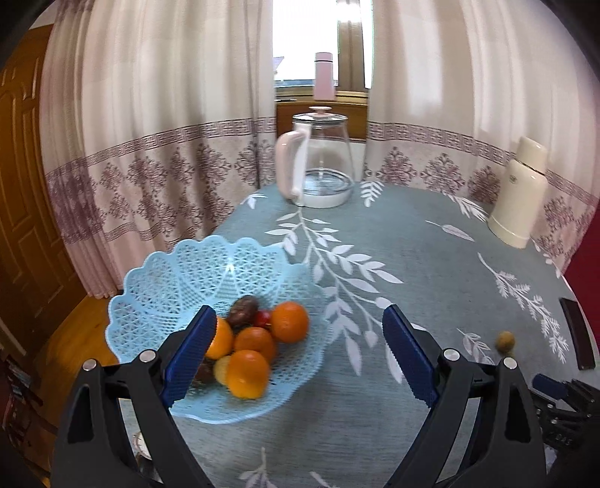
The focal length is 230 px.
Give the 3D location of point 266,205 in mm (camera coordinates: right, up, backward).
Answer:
(-65, 86, -478)

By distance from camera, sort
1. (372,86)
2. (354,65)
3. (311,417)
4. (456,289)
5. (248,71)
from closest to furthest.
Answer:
(311,417) < (456,289) < (372,86) < (248,71) < (354,65)

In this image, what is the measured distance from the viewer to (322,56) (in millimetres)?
494

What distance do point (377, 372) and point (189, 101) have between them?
78.5 cm

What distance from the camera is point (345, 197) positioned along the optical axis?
0.49 metres

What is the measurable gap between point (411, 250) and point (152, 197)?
2.678 ft

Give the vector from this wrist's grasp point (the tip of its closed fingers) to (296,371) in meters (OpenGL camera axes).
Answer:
(-0.001, -0.068, -0.039)

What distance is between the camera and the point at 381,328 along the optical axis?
0.24m

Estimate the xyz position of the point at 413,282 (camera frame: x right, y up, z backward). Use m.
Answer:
(0.162, -0.051, -0.292)

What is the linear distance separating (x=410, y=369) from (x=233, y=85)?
702 millimetres

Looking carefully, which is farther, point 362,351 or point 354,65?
point 354,65

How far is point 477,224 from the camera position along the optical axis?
1.382 feet

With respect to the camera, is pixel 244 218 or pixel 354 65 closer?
pixel 244 218

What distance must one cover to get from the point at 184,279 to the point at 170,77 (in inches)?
27.16

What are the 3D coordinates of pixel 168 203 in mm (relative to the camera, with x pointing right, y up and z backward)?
(-460, 152, -722)

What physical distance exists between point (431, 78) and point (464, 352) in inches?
25.56

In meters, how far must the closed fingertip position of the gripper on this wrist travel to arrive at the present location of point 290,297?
0.12

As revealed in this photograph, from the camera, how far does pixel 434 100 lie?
0.46 metres

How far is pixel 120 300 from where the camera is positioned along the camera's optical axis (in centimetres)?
17.7

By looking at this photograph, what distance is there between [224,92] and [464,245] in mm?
702

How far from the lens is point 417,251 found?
0.34 m

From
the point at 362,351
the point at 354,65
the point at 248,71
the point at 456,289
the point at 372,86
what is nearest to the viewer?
the point at 362,351

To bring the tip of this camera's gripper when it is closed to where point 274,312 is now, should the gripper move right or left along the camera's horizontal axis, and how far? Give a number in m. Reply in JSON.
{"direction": "left", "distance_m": 0.021}

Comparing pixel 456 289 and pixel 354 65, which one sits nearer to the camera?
pixel 456 289

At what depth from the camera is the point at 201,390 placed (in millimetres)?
161

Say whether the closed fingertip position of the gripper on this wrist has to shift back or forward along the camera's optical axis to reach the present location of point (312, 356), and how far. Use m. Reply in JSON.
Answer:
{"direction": "forward", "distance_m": 0.044}

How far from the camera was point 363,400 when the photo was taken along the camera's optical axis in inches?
6.62
